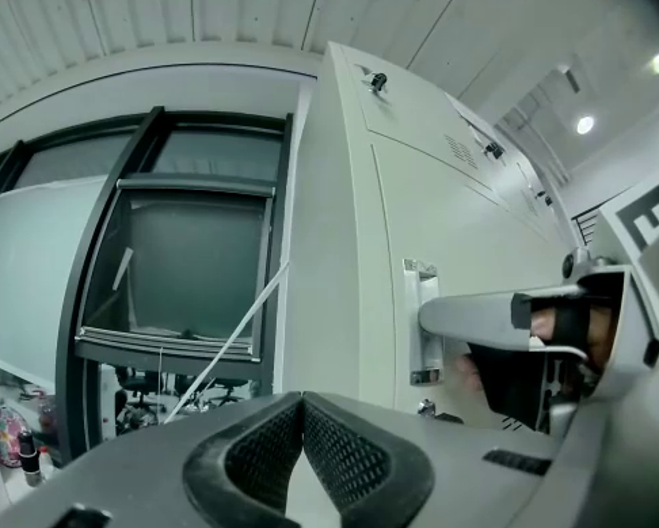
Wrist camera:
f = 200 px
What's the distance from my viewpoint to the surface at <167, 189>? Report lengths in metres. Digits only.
0.840

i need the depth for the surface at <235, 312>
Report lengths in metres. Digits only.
0.881

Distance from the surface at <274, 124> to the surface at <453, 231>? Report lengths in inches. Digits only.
59.4

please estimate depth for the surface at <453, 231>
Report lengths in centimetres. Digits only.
23.2

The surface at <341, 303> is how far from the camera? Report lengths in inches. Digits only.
7.6

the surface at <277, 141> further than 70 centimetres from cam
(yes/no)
yes

